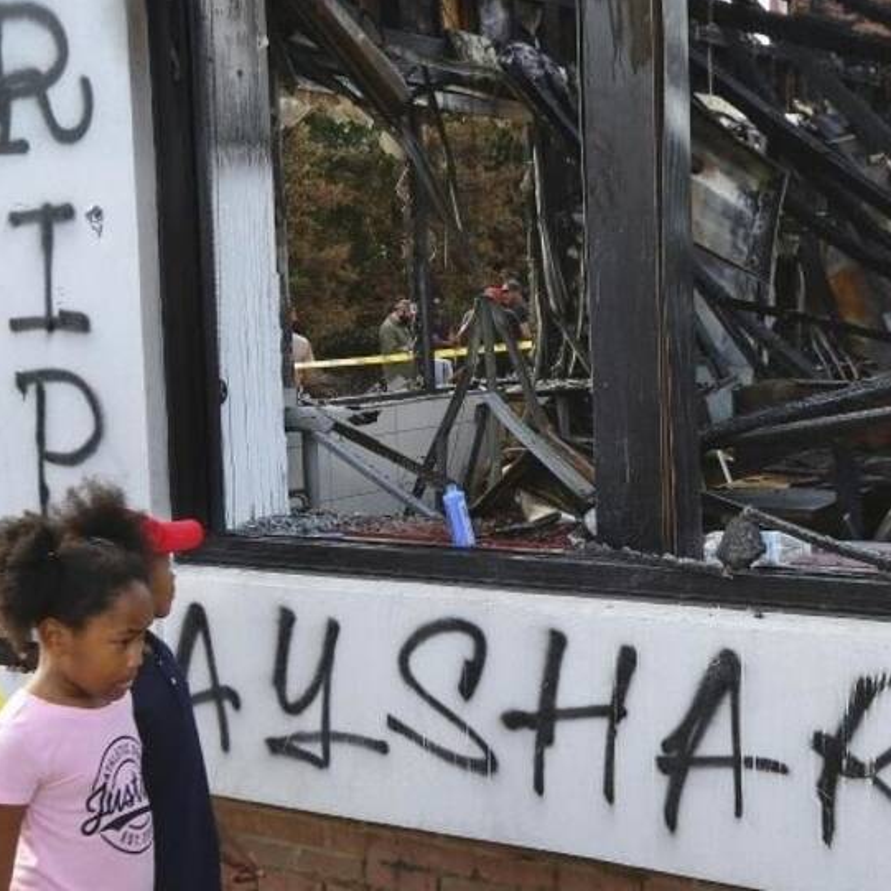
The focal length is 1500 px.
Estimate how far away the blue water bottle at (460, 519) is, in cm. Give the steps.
Edge pixels: (449, 484), (464, 547)
Physical span: about 15.4 cm
Span in the image = sqrt((464 - 449)^2 + (547 - 484)^2) = 65 px
Depth = focal length * physical span / span in the image = 1500 * 15.4 / 65 = 355.4 cm
